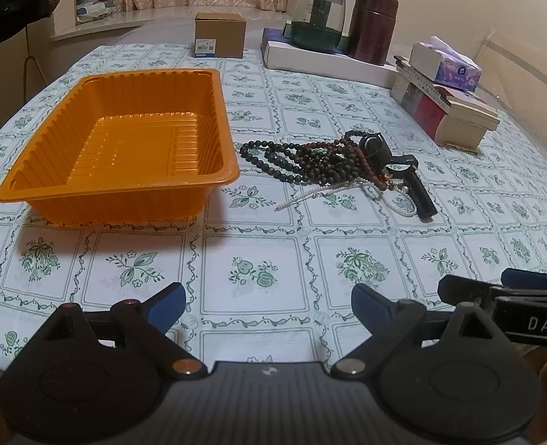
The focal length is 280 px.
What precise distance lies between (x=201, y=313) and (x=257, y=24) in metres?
1.238

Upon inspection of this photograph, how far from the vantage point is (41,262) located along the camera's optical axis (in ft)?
0.617

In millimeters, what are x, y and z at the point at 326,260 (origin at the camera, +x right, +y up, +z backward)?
(48, -34, -249)

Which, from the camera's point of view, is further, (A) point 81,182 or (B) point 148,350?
(A) point 81,182

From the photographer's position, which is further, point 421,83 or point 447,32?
point 447,32

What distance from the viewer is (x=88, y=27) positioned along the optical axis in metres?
1.055

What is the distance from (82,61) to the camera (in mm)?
496

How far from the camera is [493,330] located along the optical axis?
0.206ft

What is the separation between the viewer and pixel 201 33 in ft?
1.787

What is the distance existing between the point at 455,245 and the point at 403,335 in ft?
0.931

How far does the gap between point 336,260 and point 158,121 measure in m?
0.300

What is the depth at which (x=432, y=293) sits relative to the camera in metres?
0.239

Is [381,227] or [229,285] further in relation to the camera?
[381,227]

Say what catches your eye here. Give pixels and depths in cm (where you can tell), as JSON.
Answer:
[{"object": "glass jar", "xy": [318, 20]}, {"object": "brown canister", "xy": [374, 26], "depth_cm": 53.4}, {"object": "white pearl necklace", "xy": [299, 199]}, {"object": "empty orange plastic tray", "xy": [101, 191], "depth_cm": 17.6}, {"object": "cardboard box", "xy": [220, 35], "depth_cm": 55.9}]

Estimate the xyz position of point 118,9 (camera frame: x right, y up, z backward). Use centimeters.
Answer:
(-119.9, 164.2, -143.3)

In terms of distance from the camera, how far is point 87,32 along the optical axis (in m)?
1.037

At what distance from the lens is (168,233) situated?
0.783 feet

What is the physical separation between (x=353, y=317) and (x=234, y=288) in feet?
0.331
